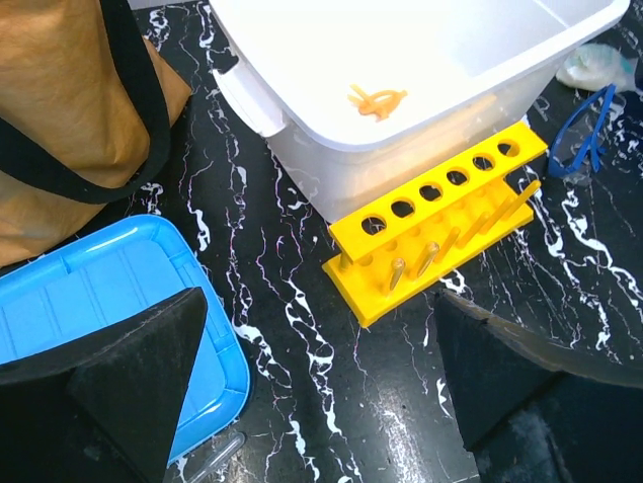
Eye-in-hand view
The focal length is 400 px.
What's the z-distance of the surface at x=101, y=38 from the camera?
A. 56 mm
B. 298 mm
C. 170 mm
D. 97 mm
B
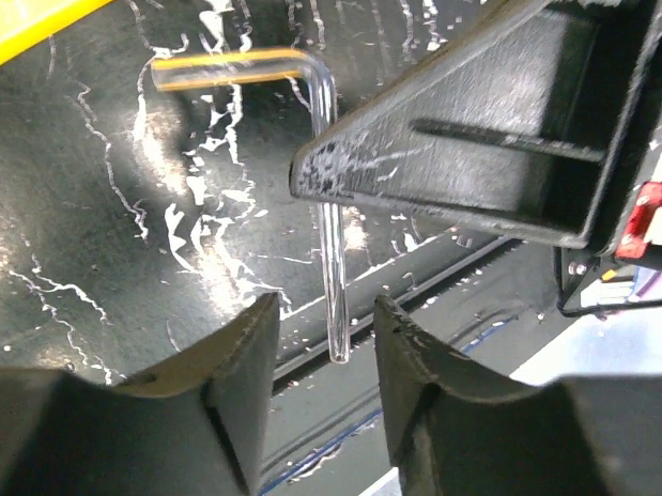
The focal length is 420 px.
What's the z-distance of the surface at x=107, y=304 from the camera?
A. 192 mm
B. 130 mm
A
